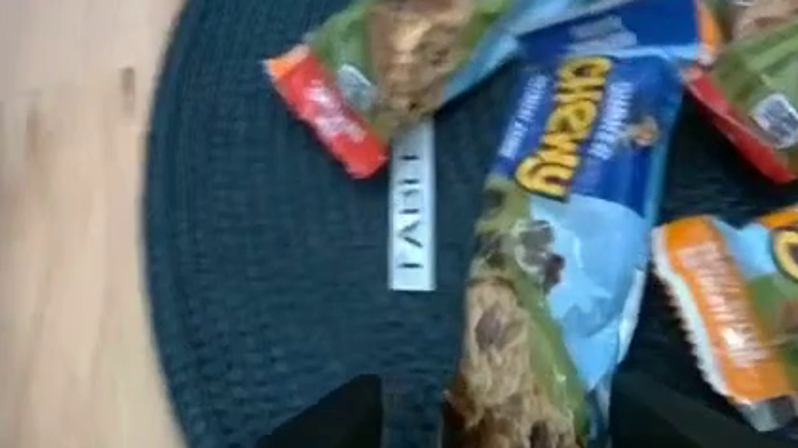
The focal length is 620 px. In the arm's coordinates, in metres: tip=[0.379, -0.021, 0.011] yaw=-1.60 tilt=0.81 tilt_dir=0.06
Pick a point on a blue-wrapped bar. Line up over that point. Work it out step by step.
Blue-wrapped bar: pixel (553, 331)
Where the gripper would land: (500, 404)
Gap right in the image ≈ 0.011 m
Gap up in the image ≈ 0.012 m
Image right, in the arm's axes = (cos(yaw), sin(yaw)) = (cos(-1.60), sin(-1.60)) = (-0.029, -1.000)
Image up, in the arm's axes = (-sin(yaw), cos(yaw)) = (1.000, -0.029)
Move = gap right × image right + gap up × image up = 0.011 × (-0.029, -1.000) + 0.012 × (1.000, -0.029) = (0.012, -0.011) m
New position = tip + move = (0.379, -0.021) + (0.012, -0.011) = (0.391, -0.032) m
Length of the move = √(0.012² + (-0.011)²) = 0.016 m
Lined up before moving (within 0.02 m)? 0.016 < 0.02, so yes
